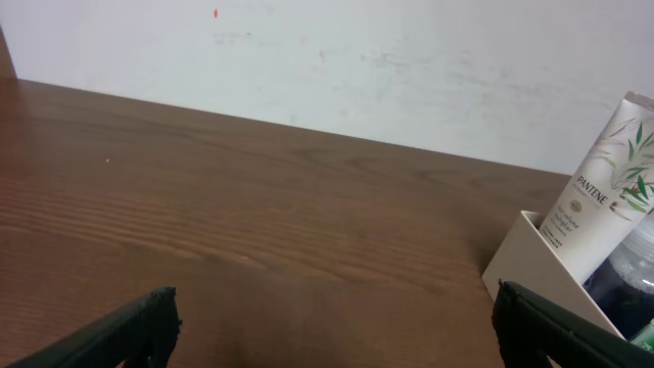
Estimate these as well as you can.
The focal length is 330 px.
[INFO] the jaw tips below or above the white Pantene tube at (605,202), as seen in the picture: below
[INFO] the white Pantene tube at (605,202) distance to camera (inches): 9.3
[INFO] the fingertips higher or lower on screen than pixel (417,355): higher
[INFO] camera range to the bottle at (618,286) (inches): 9.9
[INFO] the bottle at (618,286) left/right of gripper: right
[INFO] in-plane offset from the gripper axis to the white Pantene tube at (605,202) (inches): 7.8 to the right, 1.7 down
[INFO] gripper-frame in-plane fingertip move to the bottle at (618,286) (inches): 8.7 to the right, 4.3 down
